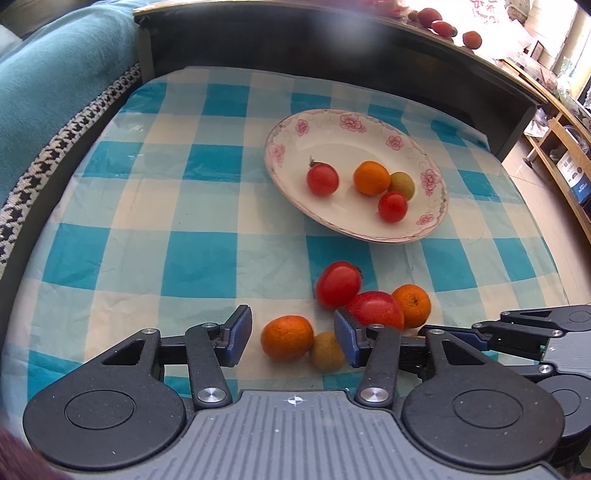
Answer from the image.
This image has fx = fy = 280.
Which sits closer to the camera, the blue-and-white checked cloth at x=200, y=266 or pixel x=372, y=110, in this frame?
blue-and-white checked cloth at x=200, y=266
How much is the distance from pixel x=269, y=240 to the blue-and-white checked cloth at x=200, y=266, in centimetres? No need to be exact.
6
What is the distance between pixel x=459, y=259 and pixel x=237, y=127, measured point to point, in centimetres? No need to be exact.
28
Guess how far pixel x=485, y=124 is from the lens. Measure in centimetres. No need to be exact.
36
